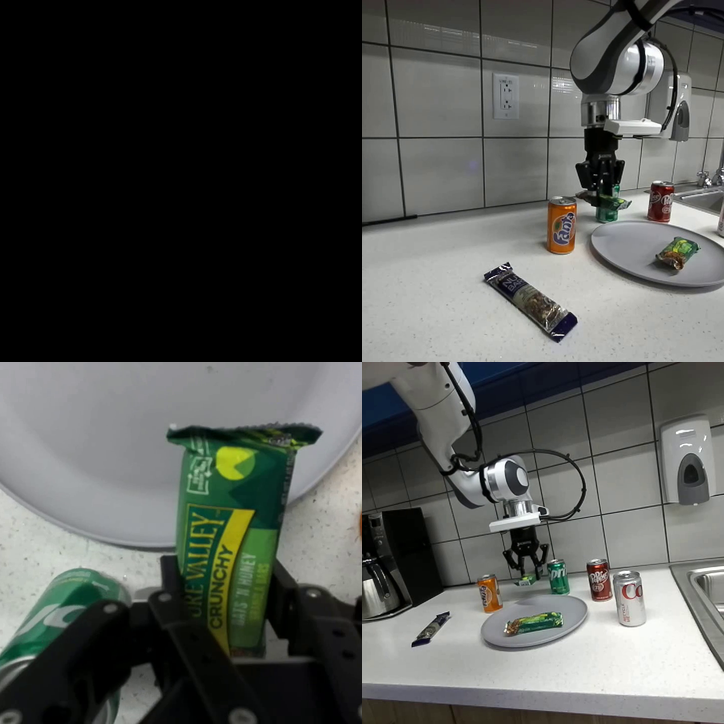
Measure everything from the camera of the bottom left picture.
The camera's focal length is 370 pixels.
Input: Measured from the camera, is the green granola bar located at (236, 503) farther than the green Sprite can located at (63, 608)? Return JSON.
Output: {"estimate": false}
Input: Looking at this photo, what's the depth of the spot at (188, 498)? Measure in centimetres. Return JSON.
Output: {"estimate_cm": 13.4}
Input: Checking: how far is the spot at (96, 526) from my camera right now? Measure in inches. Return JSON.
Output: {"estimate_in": 8.6}
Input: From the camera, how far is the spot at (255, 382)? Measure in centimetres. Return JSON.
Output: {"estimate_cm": 21.6}
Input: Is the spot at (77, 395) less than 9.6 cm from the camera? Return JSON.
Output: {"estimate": false}
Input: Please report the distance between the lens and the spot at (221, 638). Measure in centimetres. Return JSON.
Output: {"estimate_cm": 15.0}
